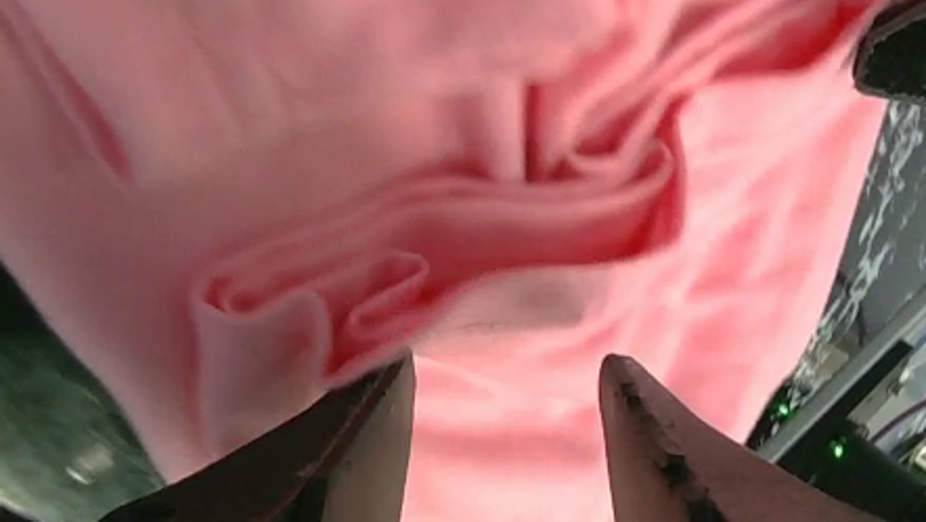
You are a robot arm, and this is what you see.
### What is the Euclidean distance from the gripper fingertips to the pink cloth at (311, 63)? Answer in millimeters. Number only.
71

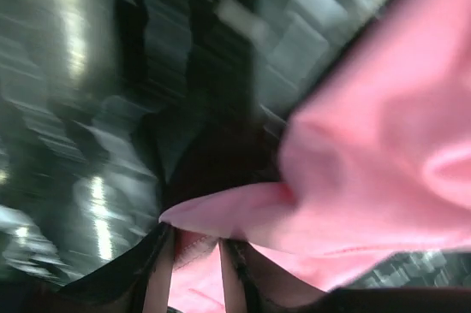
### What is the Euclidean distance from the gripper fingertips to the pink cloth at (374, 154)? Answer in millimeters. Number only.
78

